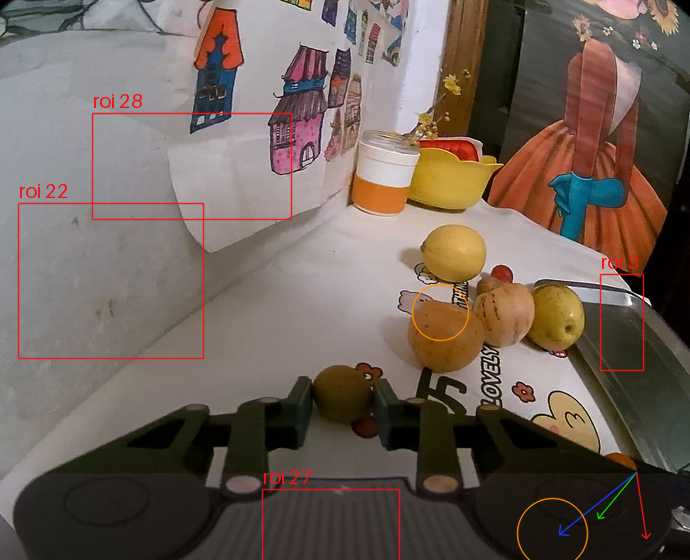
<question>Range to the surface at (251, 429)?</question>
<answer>It's roughly 3.2 in from the lens.</answer>
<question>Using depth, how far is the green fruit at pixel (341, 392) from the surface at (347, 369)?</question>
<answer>They're about 0.5 in apart.</answer>
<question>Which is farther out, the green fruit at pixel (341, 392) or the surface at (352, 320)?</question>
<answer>It's the surface at (352, 320).</answer>
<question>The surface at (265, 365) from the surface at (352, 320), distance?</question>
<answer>3.0 in</answer>
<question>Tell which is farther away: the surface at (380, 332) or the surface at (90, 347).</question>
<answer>The surface at (380, 332) is more distant.</answer>
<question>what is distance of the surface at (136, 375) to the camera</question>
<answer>It's roughly 6.0 in from the lens.</answer>
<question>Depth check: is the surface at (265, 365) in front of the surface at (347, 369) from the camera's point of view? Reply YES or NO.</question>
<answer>NO</answer>
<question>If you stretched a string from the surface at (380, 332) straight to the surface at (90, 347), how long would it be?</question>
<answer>Just about 7.2 in.</answer>
